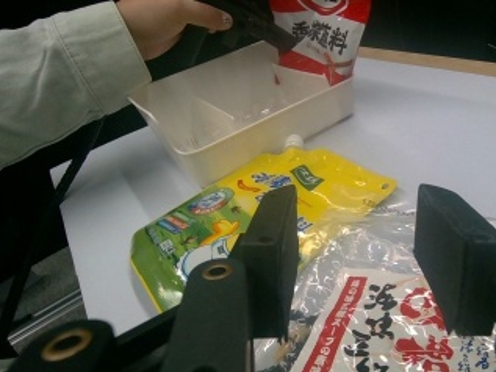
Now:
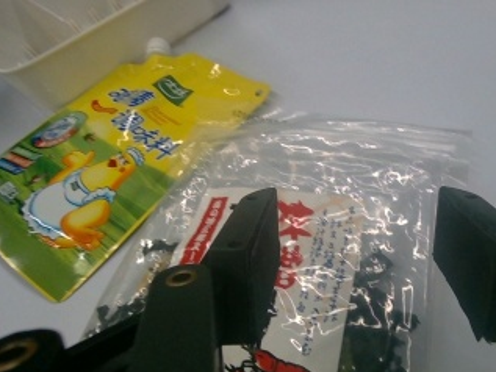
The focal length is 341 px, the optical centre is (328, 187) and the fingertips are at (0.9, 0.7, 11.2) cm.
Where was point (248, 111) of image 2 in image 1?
[376, 201]
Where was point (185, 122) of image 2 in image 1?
[316, 205]
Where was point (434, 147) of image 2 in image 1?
out of view
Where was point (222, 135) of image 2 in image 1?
[353, 220]
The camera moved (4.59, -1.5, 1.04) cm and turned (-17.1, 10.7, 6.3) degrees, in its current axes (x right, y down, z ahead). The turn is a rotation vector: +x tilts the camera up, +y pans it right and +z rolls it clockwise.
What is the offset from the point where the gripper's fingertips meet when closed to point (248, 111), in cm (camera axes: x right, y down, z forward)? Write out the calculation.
Match in image 1: (376, 201)
Lens distortion: small
Corrected for the turn = (376, 201) rotated by (17.1, -10.7, -6.3) degrees = (308, 95)
Disparity in x = 308 − 248 = 60 px
Pixels from centre = 308 − 328 = -20 px
Depth = (focal length × move right − pixels from centre × move ahead) / disparity = (341 × 4.59 − (-20) × 1.04) / 60 = (1565.19 − (-20.8)) / 60 = 1585.99 / 60 = 26.4 cm
Right of the camera = (x − centre x) × depth / focal length = (248 − 328) × 26.4 / 341 = -6.2 cm
Down from the camera = (y − centre y) × depth / focal length = (111 − 187) × 26.4 / 341 = -5.9 cm
From the fingertips = (right, down, depth) − fingertips = (-6.2, -5.9, 26.4) − (0.9, 0.7, 11.2) = (-7.1, -6.6, 15.2) cm
Is that point where the fingertips would close? no
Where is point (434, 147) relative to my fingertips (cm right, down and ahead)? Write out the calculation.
Match in image 1: out of view, so can't triangulate
Estimated depth ≈ 22.6 cm
Right of the camera = (x − centre x) × depth / focal length = (434 − 328) × 22.6 / 341 = 7.0 cm
Down from the camera = (y − centre y) × depth / focal length = (147 − 187) × 22.6 / 341 = -2.7 cm
From the fingertips = (right, down, depth) − fingertips = (7.0, -2.7, 22.6) − (0.9, 0.7, 11.2) = (6.1, -3.4, 11.4) cm
Is that point where the fingertips would close? no
